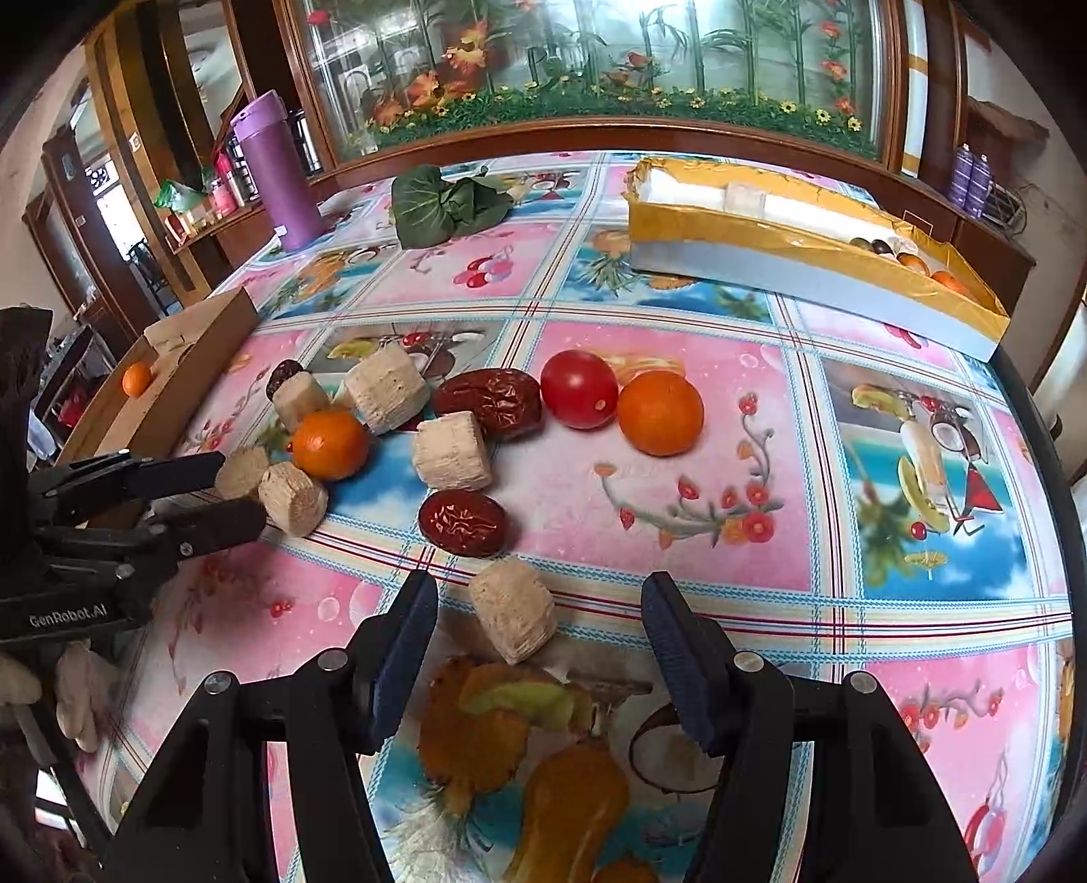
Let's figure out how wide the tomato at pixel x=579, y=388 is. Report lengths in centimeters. 2.9 centimeters
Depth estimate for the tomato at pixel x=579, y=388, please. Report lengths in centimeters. 15.0 centimeters
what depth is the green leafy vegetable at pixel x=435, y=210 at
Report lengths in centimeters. 29.8 centimeters
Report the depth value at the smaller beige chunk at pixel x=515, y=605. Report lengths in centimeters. 10.4 centimeters
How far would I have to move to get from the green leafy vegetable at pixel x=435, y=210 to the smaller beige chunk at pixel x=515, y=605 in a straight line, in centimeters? 33.0 centimeters
